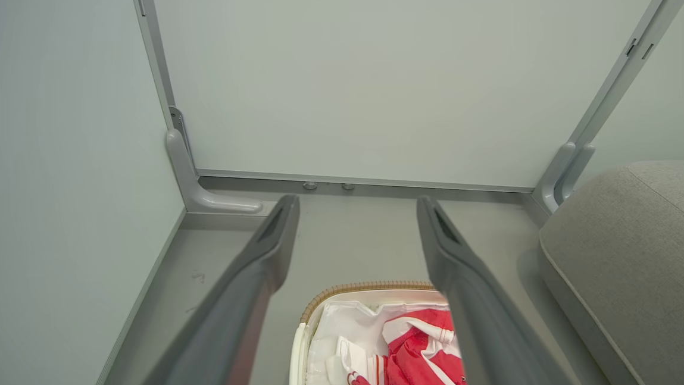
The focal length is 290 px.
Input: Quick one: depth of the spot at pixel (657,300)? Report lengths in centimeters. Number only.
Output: 38.0
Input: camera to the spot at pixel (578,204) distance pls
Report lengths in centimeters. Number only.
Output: 52.0
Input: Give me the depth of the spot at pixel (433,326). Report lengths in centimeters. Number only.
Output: 40.9
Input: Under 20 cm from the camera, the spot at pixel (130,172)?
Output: No
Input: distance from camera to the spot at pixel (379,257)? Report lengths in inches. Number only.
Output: 26.4
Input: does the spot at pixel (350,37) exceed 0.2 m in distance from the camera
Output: Yes
